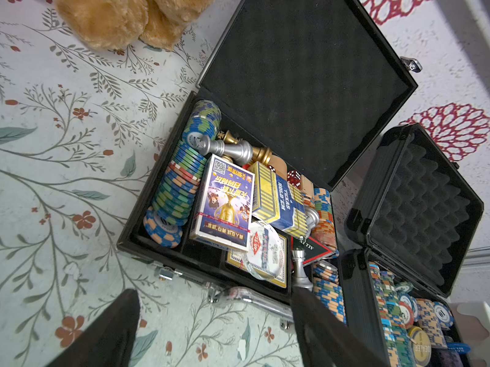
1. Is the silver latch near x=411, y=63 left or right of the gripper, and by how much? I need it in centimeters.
28 centimeters to the right
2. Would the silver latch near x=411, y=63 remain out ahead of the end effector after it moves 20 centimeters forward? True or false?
true
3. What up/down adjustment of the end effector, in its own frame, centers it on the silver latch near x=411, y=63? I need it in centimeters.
10 centimeters up
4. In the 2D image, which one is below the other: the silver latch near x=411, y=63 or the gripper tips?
the gripper tips
